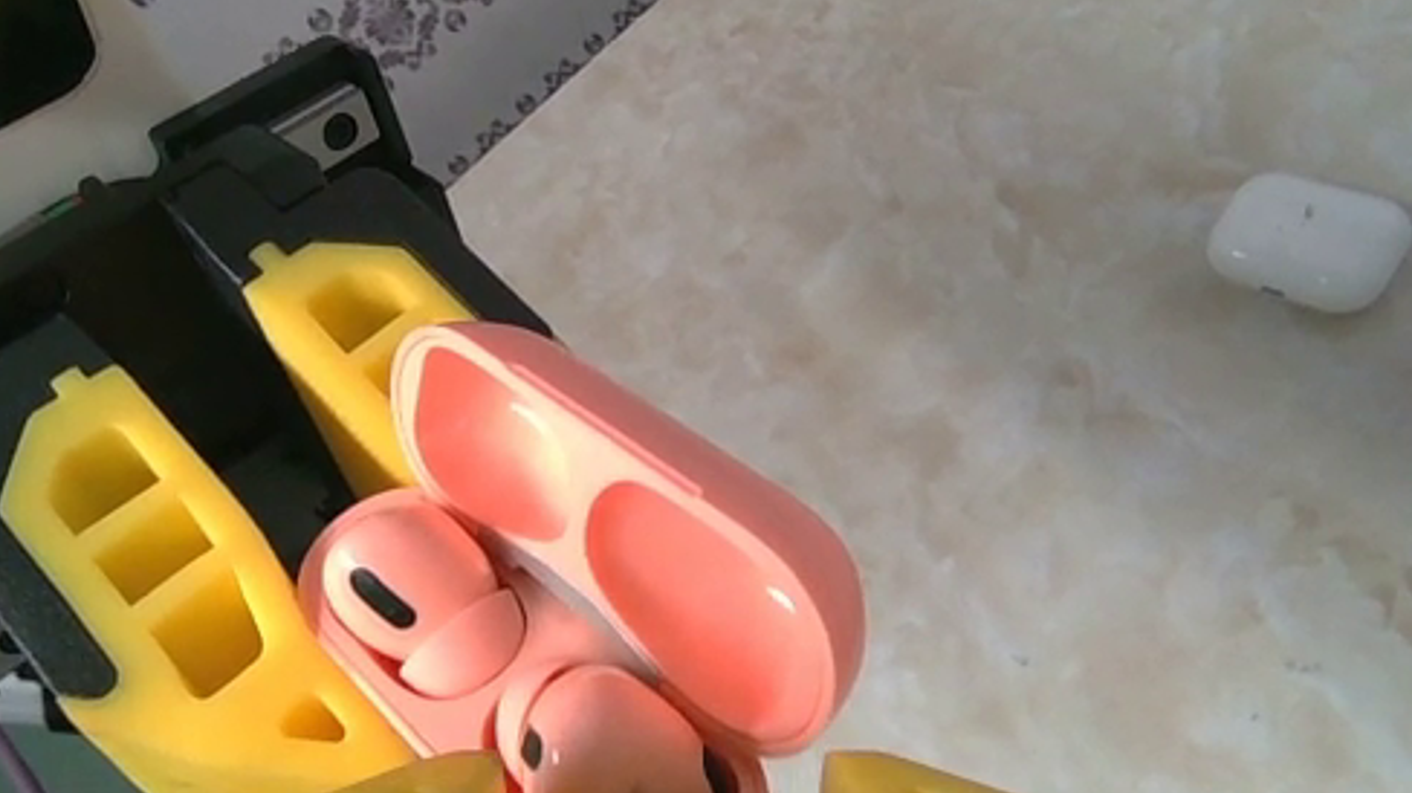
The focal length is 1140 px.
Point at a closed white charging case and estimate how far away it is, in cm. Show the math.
Location: (1309, 238)
Edge pixels: (1290, 299), (1327, 187)
Apparent span = sqrt((1327 - 1290)^2 + (299 - 187)^2) = 118 px
Actual span ≈ 4.2 cm
Distance = focal length * actual span / apparent span = 1140 * 4.2 / 118 = 40.6 cm
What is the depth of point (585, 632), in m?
0.111
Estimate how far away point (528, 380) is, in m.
0.108
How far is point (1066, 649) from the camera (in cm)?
38.1
